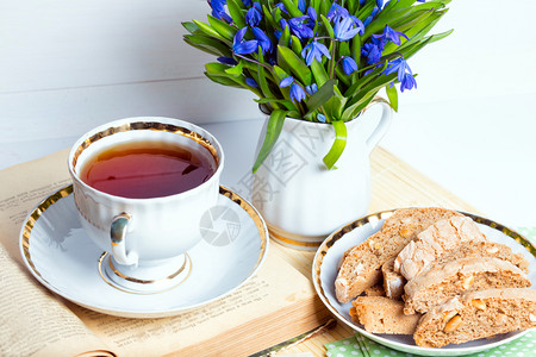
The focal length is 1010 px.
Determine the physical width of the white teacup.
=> 3.2 inches.
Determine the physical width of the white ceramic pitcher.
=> 4.5 inches.
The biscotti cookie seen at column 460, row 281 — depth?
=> 23.2 inches.
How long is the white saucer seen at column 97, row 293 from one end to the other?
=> 5.9 inches.
